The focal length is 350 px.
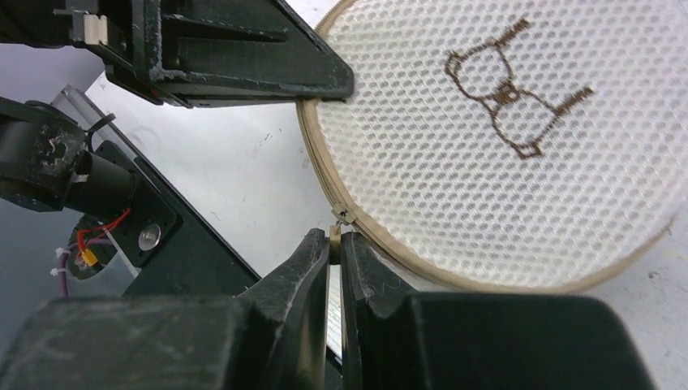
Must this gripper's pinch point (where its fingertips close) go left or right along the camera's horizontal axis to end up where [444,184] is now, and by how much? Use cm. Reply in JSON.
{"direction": "right", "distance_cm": 4.4}

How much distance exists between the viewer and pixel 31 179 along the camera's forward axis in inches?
11.56

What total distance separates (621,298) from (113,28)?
301mm

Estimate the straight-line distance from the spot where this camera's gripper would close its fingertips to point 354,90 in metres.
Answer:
0.065

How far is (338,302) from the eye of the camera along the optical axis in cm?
28.4

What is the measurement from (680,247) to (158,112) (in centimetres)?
53.7

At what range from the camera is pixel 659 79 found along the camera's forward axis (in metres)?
0.127

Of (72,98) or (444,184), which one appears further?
(72,98)

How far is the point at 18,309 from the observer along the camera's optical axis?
41.4cm

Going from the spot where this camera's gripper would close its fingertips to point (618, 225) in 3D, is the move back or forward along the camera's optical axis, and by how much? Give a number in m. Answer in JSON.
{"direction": "back", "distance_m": 0.021}

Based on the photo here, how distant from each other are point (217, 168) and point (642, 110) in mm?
359

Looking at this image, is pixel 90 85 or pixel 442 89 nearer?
pixel 442 89

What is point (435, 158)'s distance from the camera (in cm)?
14.1

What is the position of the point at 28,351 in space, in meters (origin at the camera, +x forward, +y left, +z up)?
(0.031, 0.028, -0.014)

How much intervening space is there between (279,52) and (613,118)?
13.4cm

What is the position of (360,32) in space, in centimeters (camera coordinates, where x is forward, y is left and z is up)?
(15.7, -0.9, 7.2)

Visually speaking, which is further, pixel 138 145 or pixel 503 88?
pixel 138 145

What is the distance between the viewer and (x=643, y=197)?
12.7 cm

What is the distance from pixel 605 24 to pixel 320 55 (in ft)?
0.367

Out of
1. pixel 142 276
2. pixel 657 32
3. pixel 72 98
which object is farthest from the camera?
pixel 72 98

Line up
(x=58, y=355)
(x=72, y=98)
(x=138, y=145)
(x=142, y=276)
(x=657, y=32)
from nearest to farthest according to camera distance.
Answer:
(x=58, y=355) < (x=657, y=32) < (x=142, y=276) < (x=138, y=145) < (x=72, y=98)

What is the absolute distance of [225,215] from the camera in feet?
1.179

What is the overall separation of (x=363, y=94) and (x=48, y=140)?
0.307 metres

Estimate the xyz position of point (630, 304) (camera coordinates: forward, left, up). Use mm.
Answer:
(218, -182, -69)

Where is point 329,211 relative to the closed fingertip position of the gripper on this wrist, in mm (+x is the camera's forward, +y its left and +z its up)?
(170, 7, 3)

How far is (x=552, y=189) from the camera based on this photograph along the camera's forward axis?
5.22 inches

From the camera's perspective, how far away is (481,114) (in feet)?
0.456
